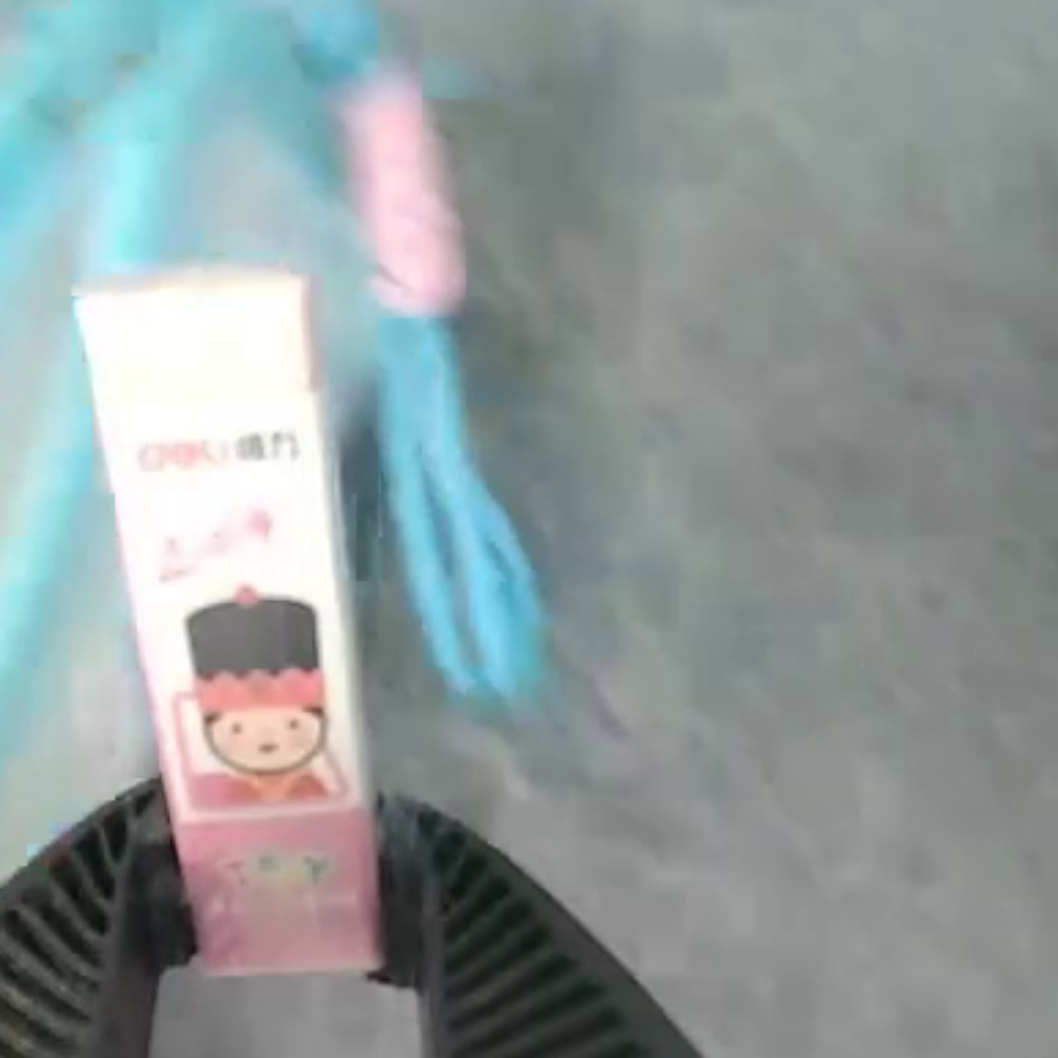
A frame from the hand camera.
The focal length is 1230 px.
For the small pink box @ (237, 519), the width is 0.8 inches.
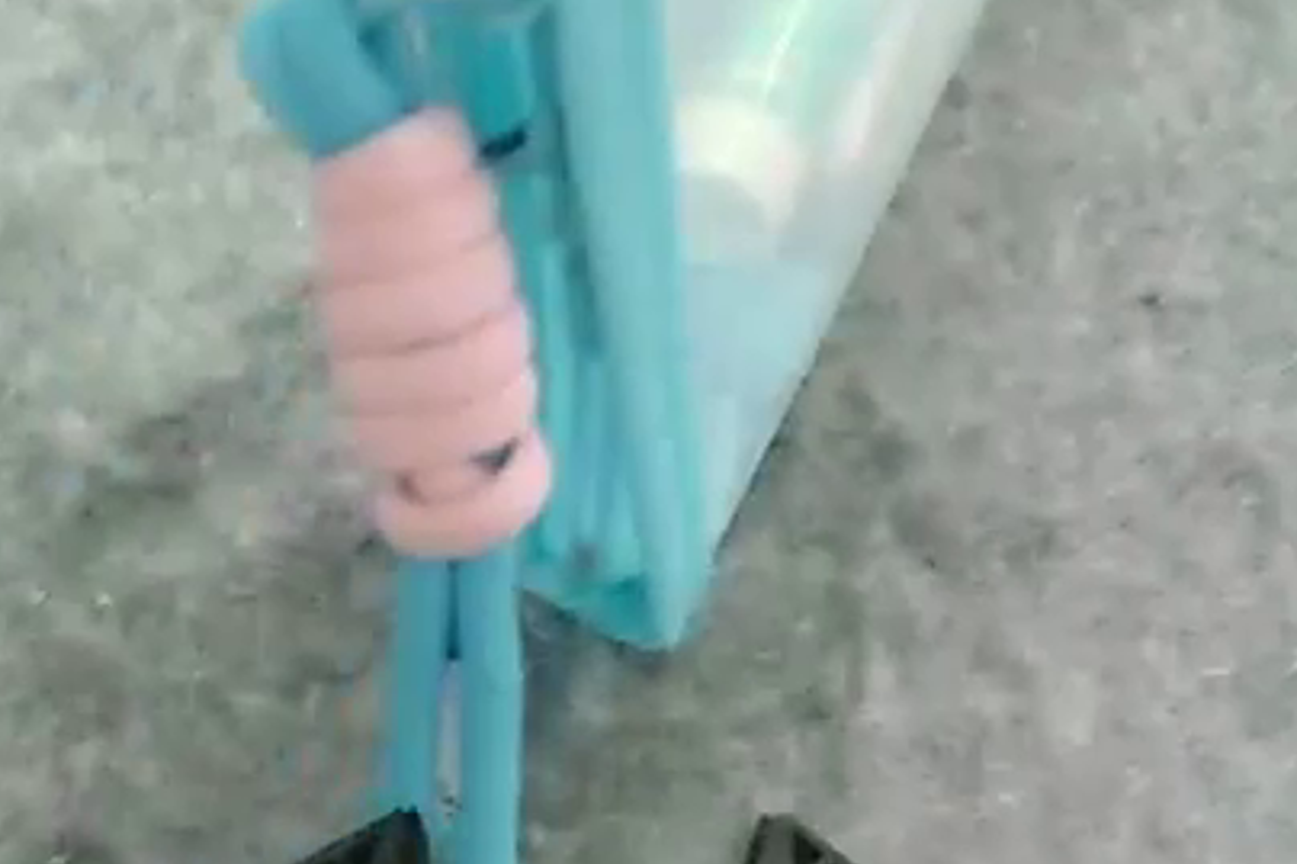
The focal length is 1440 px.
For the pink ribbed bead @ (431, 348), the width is 0.6 inches.
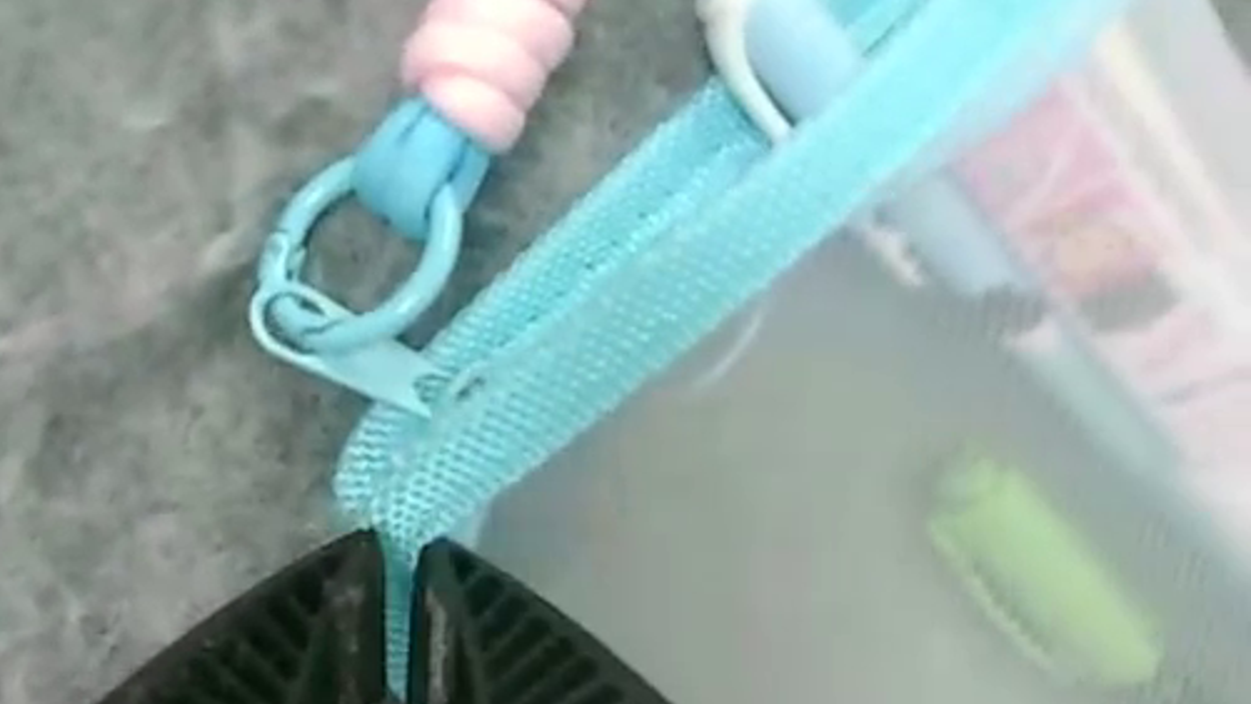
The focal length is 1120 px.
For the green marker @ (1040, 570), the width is 0.7 inches.
